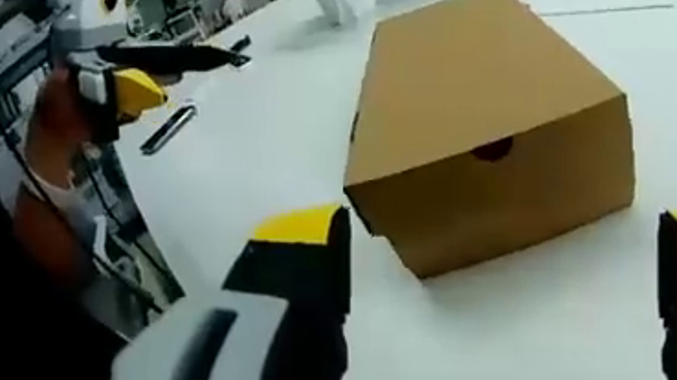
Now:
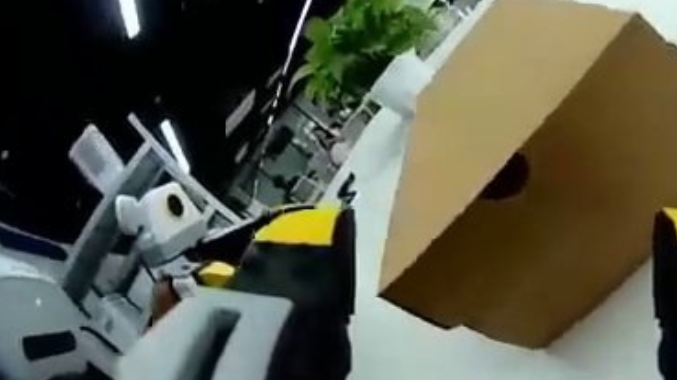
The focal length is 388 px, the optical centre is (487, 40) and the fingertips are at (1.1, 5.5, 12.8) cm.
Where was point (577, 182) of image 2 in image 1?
[531, 173]
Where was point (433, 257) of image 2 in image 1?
[401, 179]
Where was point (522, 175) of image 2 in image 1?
[504, 151]
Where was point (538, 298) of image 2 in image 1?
[460, 242]
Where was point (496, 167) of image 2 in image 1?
[491, 139]
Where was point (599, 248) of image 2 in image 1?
[519, 224]
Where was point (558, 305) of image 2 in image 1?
[467, 253]
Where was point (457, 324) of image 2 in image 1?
[381, 234]
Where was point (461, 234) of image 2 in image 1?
[433, 171]
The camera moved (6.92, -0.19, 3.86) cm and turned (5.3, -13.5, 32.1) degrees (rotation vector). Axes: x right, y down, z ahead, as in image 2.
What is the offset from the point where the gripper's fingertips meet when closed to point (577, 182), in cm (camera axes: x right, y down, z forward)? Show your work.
In image 1: (531, 173)
Lens distortion: small
Without the rotation = (531, 173) rotated by (-5.3, 13.5, -32.1) degrees = (711, 149)
Parallax in x = 711 − 577 = 134 px
Pixels from centre = 711 − 487 = 224 px
Depth = (focal length × move right − pixels from centre × move ahead) / parallax = (388 × 6.92 − 224 × 3.86) / 134 = (2684.96 − 864.64) / 134 = 1820.32 / 134 = 13.6 cm
Right of the camera ≈ 3.4 cm
Down from the camera ≈ 5.3 cm
Offset = (right, down, depth) − fingertips = (3.4, 5.3, 13.6) − (1.1, 5.5, 12.8) = (2.3, -0.2, 0.8) cm
If I closed now, would that point be between the fingertips? maybe
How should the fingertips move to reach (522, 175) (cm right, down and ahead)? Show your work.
In image 1: (504, 151)
Lens distortion: small
Without the rotation = (504, 151) rotated by (-5.3, 13.5, -32.1) degrees = (669, 142)
Parallax in x = 669 − 522 = 147 px
Pixels from centre = 669 − 487 = 182 px
Depth = (focal length × move right − pixels from centre × move ahead) / parallax = (388 × 6.92 − 182 × 3.86) / 147 = (2684.96 − 702.52) / 147 = 1982.44 / 147 = 13.5 cm
Right of the camera ≈ 1.3 cm
Down from the camera ≈ 4.9 cm
Offset = (right, down, depth) − fingertips = (1.3, 4.9, 13.5) − (1.1, 5.5, 12.8) = (0.2, -0.6, 0.7) cm
If I closed now, would that point be between the fingertips? maybe
